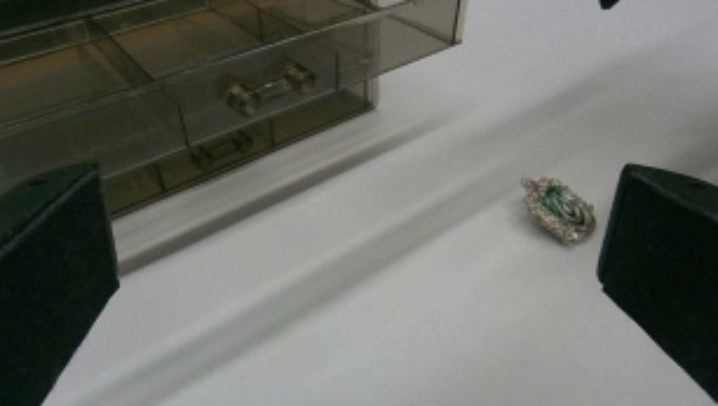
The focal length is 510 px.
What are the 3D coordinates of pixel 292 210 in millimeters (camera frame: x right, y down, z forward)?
(-37, 4, 273)

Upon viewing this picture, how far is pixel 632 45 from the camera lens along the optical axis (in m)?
0.43

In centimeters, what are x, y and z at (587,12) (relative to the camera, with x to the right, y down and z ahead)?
(21.5, -18.0, 49.9)

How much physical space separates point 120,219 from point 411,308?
0.17 meters

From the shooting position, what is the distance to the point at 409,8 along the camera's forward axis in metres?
0.23

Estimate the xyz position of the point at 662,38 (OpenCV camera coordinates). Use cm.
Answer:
(25.1, -13.7, 44.2)

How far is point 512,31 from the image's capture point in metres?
0.47

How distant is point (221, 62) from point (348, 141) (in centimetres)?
15.0

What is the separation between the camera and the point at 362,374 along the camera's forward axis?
0.20 metres

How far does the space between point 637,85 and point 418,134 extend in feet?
0.56

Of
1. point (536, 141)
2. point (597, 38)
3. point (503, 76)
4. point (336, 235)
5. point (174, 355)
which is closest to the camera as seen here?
point (174, 355)

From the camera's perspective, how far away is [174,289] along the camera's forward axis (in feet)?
0.75

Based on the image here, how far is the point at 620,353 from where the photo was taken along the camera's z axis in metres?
0.20

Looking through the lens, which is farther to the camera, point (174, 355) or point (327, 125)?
point (327, 125)

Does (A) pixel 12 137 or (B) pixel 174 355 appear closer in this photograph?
(A) pixel 12 137

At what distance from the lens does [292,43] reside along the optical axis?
0.20 metres

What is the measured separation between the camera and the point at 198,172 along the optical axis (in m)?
0.29

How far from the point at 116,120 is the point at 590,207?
0.722 feet

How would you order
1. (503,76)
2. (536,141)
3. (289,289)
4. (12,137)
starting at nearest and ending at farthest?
(12,137)
(289,289)
(536,141)
(503,76)

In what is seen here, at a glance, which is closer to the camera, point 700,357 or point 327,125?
point 700,357

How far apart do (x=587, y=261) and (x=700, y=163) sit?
117mm

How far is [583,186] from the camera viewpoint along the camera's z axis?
28.6 centimetres

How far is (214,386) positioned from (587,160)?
0.780ft
